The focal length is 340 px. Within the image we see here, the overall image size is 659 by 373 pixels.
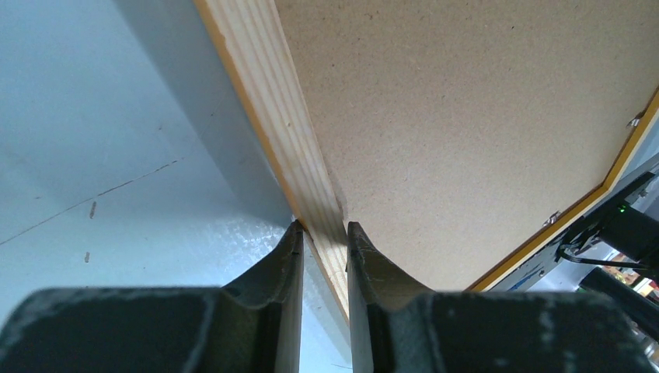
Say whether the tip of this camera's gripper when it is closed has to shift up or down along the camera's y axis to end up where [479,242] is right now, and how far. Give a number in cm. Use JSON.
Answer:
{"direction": "down", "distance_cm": 2.8}

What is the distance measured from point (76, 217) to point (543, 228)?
1.309 feet

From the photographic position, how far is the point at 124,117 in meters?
0.094

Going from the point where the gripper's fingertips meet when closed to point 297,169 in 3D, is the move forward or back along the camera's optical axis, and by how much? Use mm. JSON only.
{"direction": "back", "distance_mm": 23}

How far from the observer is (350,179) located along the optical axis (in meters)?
0.152

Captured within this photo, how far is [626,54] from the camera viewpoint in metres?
0.223

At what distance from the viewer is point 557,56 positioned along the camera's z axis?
7.17 inches

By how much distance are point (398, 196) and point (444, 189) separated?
0.039 m

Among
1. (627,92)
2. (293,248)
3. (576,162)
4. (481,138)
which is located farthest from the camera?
(576,162)

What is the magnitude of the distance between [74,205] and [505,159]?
229 millimetres

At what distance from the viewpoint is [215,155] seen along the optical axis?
0.116m

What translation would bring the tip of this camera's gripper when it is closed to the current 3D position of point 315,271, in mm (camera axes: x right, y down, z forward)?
(-7, 29, 41)

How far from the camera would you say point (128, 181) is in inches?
4.13

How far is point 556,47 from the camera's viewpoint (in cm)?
17.7

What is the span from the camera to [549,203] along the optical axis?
32.2cm

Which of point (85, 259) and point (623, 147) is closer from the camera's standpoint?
point (85, 259)

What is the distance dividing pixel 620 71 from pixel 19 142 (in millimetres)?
328

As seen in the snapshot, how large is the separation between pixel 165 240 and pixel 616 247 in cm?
59.9

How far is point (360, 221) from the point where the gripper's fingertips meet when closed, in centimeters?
3.1

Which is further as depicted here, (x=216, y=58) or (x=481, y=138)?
(x=481, y=138)

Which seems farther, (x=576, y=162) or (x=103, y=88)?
(x=576, y=162)

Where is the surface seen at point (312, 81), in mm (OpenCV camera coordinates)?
(-7, -36, 115)

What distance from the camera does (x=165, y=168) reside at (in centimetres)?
10.9

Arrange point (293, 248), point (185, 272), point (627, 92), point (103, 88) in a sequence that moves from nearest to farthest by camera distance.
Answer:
point (103, 88)
point (293, 248)
point (185, 272)
point (627, 92)

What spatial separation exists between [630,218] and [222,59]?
606 mm

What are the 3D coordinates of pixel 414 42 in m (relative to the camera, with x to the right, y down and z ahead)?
(0.032, -0.055, 0.127)

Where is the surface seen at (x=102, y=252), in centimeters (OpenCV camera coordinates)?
(-7.9, 2.3, 11.4)
